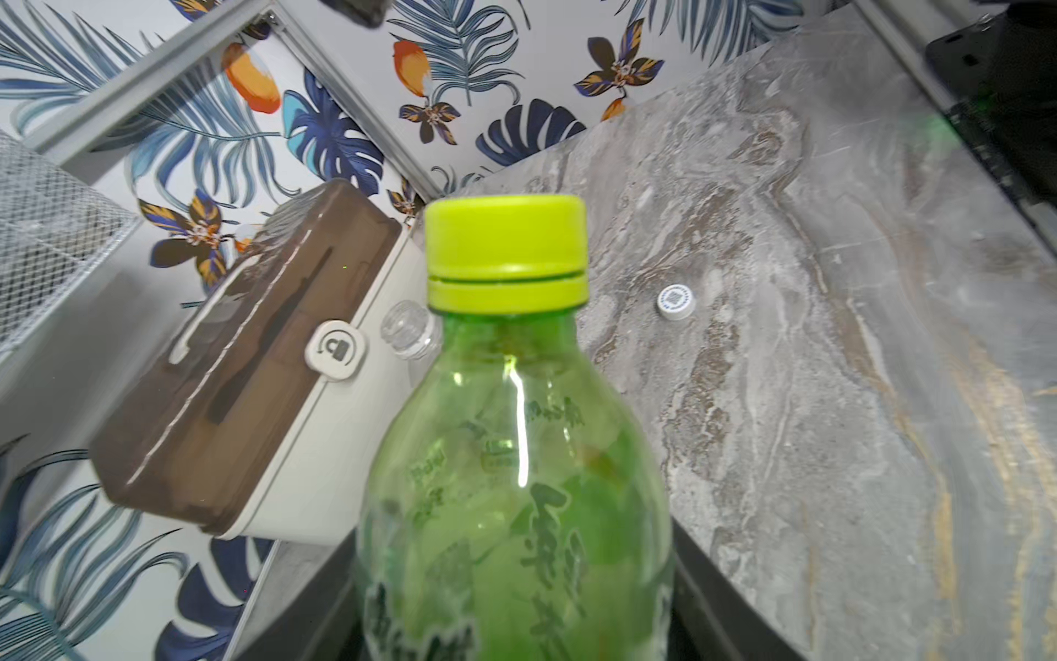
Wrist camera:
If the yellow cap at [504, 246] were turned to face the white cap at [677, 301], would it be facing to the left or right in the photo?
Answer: Right
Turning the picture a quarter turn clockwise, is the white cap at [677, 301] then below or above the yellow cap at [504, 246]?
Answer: Below
